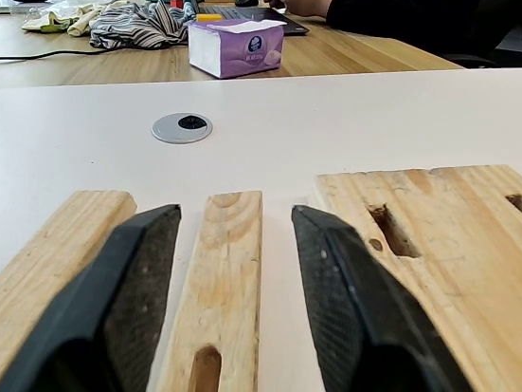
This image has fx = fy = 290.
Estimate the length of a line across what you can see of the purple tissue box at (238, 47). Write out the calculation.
True size ≈ 15.0 cm
Endpoints: (190, 51), (281, 45)
Apparent size = √((281 − 190)² + (51 − 45)²) = 91 px
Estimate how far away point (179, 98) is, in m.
0.34
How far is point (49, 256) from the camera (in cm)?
14.3
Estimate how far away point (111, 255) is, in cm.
6.5
